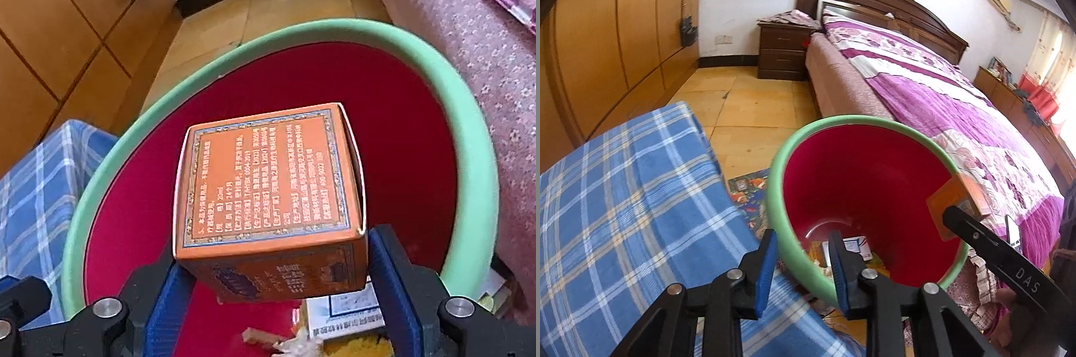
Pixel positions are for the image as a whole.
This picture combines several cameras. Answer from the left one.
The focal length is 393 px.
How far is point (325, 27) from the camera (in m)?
0.228
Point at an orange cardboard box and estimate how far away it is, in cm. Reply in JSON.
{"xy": [270, 184], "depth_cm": 10.0}
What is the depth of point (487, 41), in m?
0.371
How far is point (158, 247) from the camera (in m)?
0.271
